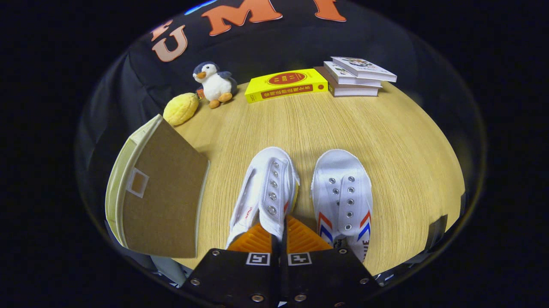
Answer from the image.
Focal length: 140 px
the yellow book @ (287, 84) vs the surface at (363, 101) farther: the yellow book @ (287, 84)
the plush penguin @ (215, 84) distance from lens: 0.407 m
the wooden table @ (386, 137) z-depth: 0.238 m
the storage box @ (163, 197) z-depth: 0.154 m
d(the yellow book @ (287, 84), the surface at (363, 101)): 0.240 m
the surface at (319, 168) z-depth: 0.188 m
